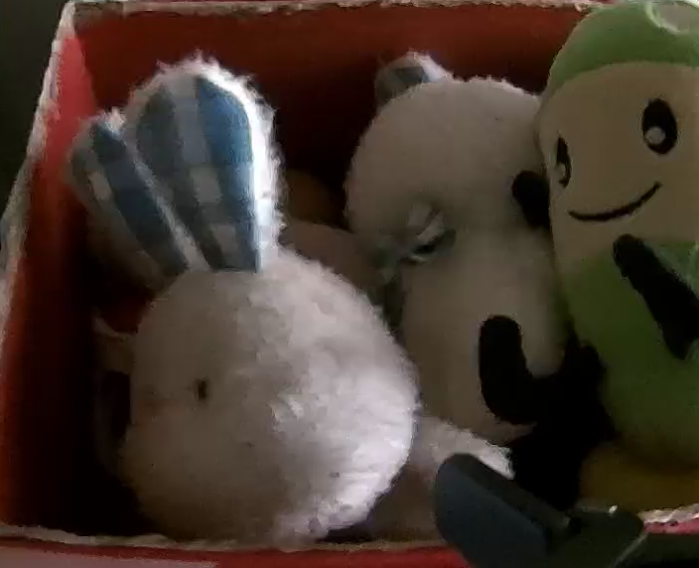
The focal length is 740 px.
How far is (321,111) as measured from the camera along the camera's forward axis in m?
0.28

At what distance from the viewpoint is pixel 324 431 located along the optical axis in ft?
0.51

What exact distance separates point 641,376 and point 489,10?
0.14 m

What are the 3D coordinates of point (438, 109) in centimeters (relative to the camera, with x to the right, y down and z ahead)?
(2.8, -5.3, 22.2)

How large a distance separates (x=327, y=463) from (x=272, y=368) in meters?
0.02

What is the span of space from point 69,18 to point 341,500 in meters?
0.18

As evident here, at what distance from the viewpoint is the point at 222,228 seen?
16.5cm

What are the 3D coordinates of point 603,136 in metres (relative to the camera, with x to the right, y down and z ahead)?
(0.066, -0.037, 0.178)

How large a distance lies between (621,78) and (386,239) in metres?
0.09

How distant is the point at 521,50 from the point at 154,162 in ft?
0.55

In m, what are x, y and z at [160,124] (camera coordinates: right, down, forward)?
(-0.040, -0.034, 0.152)

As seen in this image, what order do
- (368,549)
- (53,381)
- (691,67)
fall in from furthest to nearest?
(53,381) > (691,67) > (368,549)

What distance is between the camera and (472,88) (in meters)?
0.23

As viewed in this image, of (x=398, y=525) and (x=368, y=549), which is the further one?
(x=398, y=525)

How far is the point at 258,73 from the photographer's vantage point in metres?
0.26

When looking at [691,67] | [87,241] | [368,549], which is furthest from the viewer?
[87,241]

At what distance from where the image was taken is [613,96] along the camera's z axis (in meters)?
0.18

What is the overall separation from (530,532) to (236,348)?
8.2 centimetres

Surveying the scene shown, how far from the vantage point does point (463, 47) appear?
0.27m

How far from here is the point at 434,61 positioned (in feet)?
0.88

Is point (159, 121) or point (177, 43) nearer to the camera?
point (159, 121)

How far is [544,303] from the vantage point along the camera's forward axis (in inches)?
7.63

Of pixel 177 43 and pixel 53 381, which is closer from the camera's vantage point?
pixel 53 381
